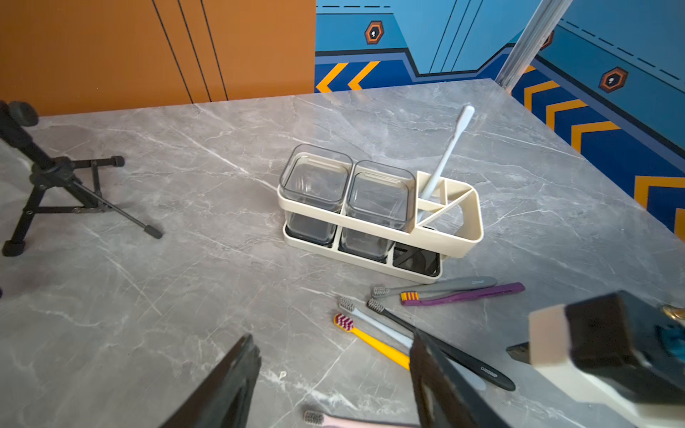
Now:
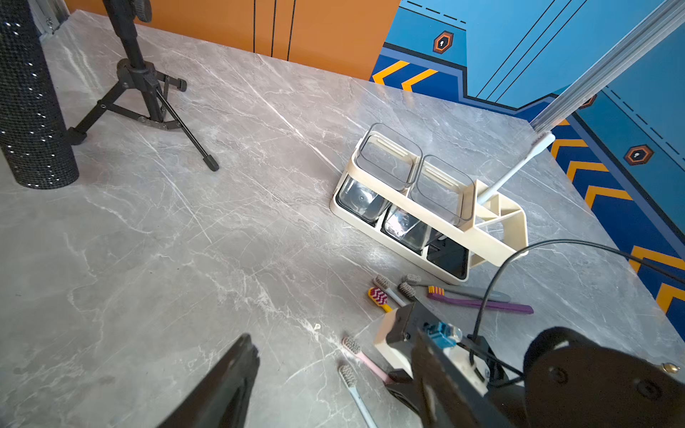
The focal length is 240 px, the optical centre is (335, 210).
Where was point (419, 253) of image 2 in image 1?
[383, 261]
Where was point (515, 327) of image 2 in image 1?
[508, 311]
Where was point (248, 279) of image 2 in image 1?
[203, 344]
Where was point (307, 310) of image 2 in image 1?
[270, 359]
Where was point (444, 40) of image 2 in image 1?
[375, 29]
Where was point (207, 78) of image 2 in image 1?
[145, 144]
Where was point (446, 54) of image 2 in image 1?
[382, 42]
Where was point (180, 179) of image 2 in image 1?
[125, 257]
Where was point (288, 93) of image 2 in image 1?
[229, 133]
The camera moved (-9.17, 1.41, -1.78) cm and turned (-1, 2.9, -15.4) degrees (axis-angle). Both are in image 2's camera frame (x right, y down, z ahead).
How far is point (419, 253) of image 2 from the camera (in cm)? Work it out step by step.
In image 1: (383, 261)
Lens distortion: small
Corrected for the turn = (383, 261) rotated by (1, -2.9, 15.4) degrees = (356, 265)
Parallax in x = 356 - 419 = -63 px
Pixels from centre = 356 - 335 = 21 px
Depth = (focal length * move right - pixels from centre * move ahead) / parallax = (240 * (-9.17) - 21 * (-1.78)) / (-63) = (-2200.8 - (-37.38)) / (-63) = -2163.42 / (-63) = 34.3 cm
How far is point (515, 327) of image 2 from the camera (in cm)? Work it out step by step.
In image 1: (508, 311)
Lens distortion: small
Corrected for the turn = (508, 311) rotated by (1, -2.9, 15.4) degrees = (458, 342)
Parallax in x = 458 - 515 = -57 px
Pixels from centre = 458 - 335 = 123 px
Depth = (focal length * move right - pixels from centre * move ahead) / parallax = (240 * (-9.17) - 123 * (-1.78)) / (-57) = (-2200.8 - (-218.94)) / (-57) = -1981.86 / (-57) = 34.8 cm
